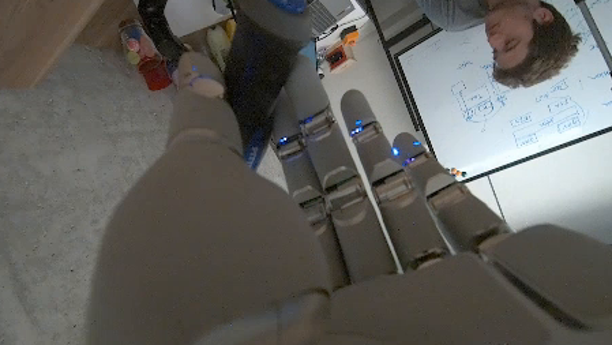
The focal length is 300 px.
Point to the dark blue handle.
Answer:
(262,63)

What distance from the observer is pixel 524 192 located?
5.955ft

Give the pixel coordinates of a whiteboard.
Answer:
(571, 87)

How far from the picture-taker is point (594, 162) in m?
1.661

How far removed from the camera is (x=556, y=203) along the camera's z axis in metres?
1.763

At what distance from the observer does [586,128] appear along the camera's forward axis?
162.5cm

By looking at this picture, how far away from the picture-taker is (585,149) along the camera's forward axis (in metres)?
1.664
